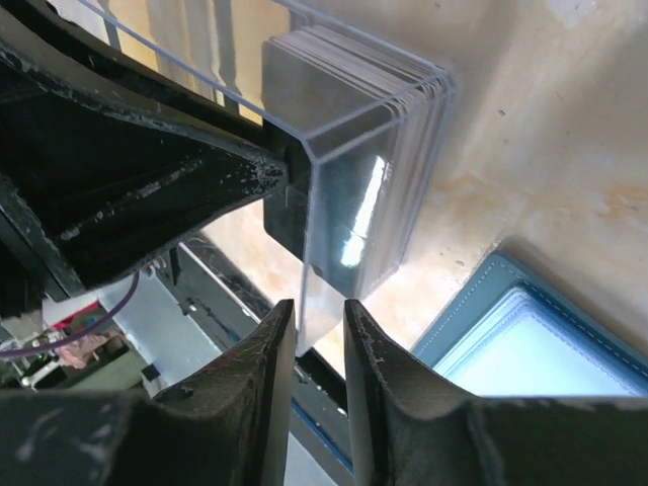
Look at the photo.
Along the camera's optical axis, how much farther is the spot at pixel (375, 271) than the spot at pixel (17, 125)?
a) 7.4 centimetres
b) 11.5 centimetres
a)
Say whether the spot at pixel (260, 448) is located less than 10 centimetres from the camera that shot this.
a) Yes
b) No
a)
What's the depth to the spot at pixel (80, 446)?
a) 6.7 centimetres
b) 3.1 centimetres
b)
What's the depth of the spot at pixel (175, 239) in this frame?
a) 14.8 centimetres
b) 9.1 centimetres
c) 24.1 centimetres
d) 39.1 centimetres
a)
Given the spot at pixel (412, 159) and the spot at pixel (188, 247), return the one farther from the camera.
a) the spot at pixel (412, 159)
b) the spot at pixel (188, 247)
b)
